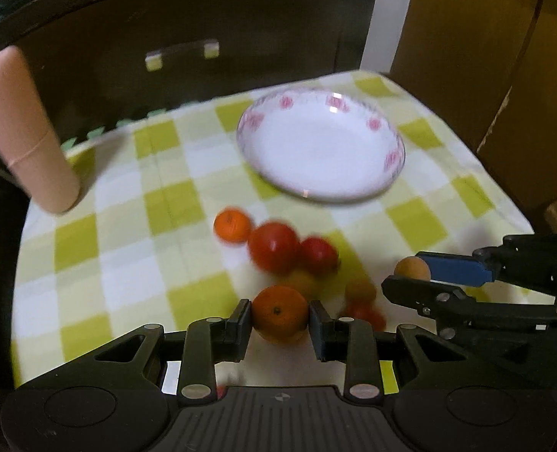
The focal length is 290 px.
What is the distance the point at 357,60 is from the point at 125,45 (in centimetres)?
34.0

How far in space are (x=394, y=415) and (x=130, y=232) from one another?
0.855 feet

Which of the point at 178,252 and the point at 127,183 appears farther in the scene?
the point at 127,183

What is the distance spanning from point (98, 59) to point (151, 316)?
304 mm

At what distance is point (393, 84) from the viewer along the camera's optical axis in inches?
16.35

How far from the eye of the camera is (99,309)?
0.20 meters

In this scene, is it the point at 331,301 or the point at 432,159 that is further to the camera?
the point at 432,159

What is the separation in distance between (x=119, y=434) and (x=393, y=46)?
1.10 meters

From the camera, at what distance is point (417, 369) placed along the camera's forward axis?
0.06 m

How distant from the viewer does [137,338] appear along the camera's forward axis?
0.277 ft

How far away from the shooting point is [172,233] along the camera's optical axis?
250 mm

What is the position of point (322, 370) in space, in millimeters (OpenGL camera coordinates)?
(33, -108, -193)

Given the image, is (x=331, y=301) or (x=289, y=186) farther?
(x=289, y=186)

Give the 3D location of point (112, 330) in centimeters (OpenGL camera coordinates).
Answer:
(-13.5, -8.3, -19.3)

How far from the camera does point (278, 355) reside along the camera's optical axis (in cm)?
19.8

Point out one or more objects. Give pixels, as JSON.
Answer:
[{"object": "small tan round fruit", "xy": [411, 269]}]

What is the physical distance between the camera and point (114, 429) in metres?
0.04

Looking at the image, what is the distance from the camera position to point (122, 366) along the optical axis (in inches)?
2.44
